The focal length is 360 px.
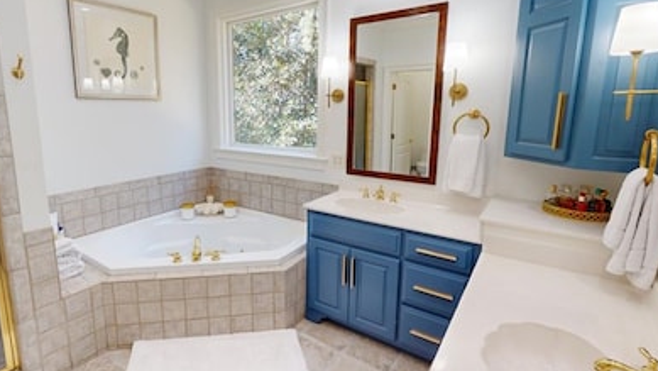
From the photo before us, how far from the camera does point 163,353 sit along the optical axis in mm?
2107

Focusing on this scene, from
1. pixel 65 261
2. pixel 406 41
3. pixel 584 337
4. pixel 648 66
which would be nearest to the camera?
pixel 584 337

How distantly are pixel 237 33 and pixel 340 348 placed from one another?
2.67 metres

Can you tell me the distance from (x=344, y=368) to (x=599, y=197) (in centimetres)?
156

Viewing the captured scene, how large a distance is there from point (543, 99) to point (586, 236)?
0.62m

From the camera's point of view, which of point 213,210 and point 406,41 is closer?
point 406,41

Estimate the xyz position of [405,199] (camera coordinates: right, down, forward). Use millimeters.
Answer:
(486, 80, 2645)

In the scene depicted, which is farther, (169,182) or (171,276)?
(169,182)

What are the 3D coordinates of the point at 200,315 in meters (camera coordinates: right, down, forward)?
(-0.84, 0.82, 2.25)

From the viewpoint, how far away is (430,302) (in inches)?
84.7

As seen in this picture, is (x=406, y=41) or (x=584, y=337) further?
(x=406, y=41)

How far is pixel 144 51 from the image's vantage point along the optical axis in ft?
8.80

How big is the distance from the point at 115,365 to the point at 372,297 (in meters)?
1.57

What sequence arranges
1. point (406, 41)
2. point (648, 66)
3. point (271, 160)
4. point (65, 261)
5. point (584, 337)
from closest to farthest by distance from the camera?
point (584, 337) < point (648, 66) < point (65, 261) < point (406, 41) < point (271, 160)

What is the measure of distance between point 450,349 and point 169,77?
2.88 meters

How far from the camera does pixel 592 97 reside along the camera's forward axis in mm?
1667

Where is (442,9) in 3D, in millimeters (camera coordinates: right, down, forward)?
(658, -1088, 2294)

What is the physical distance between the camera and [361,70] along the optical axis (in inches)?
102

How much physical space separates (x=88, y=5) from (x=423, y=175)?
103 inches

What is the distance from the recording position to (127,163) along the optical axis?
274cm

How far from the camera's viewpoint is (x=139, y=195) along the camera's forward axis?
9.41 ft

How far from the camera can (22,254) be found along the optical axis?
1603 mm

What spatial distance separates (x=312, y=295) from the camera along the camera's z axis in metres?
2.54
